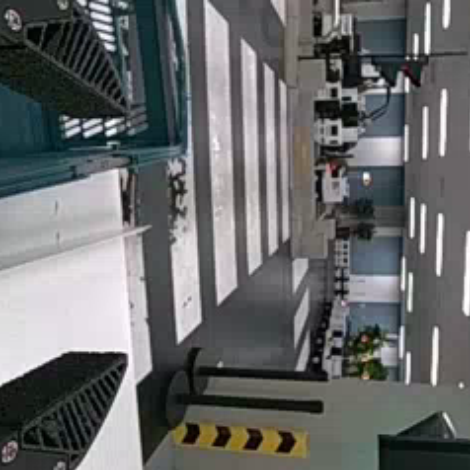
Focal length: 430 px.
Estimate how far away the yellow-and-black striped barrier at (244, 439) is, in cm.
249.9
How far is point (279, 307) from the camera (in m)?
5.777
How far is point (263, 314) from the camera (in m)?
4.820
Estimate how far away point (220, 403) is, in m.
2.417
